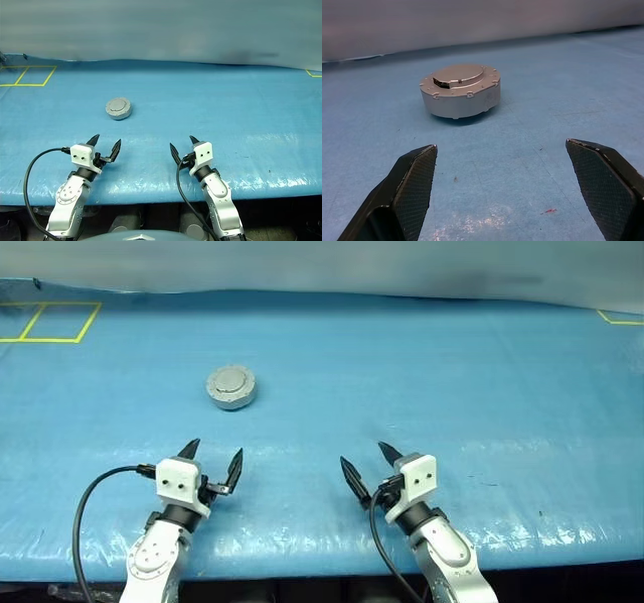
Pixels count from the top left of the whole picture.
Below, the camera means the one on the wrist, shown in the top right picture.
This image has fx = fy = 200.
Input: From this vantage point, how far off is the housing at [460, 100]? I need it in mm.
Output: I'd estimate 226 mm.
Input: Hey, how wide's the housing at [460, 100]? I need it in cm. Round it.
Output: Maybe 10 cm.
